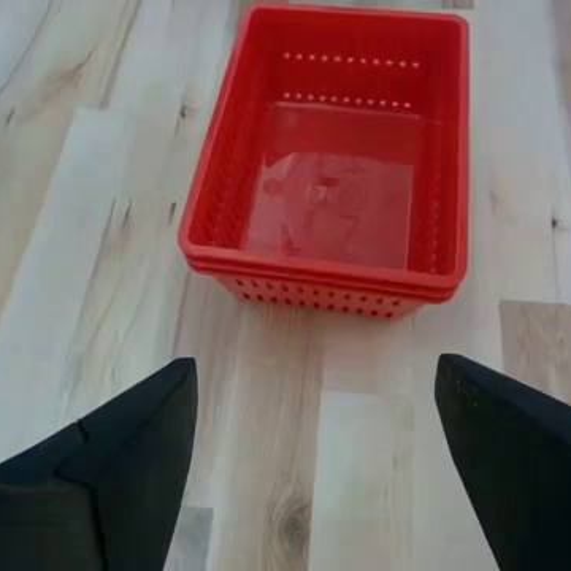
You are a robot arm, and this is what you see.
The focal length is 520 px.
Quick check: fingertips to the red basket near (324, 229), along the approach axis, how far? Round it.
About 18 cm.
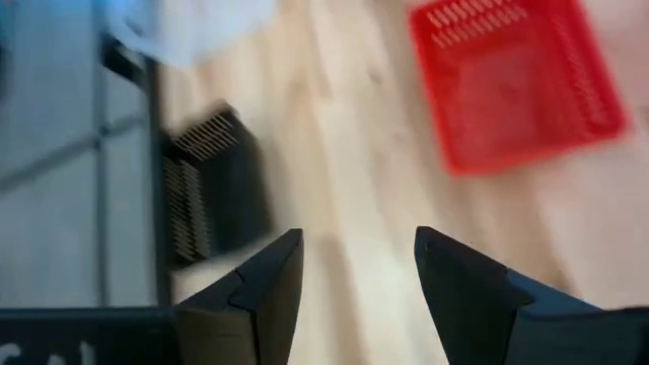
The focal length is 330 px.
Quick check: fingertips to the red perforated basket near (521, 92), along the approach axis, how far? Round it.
About 20 cm.
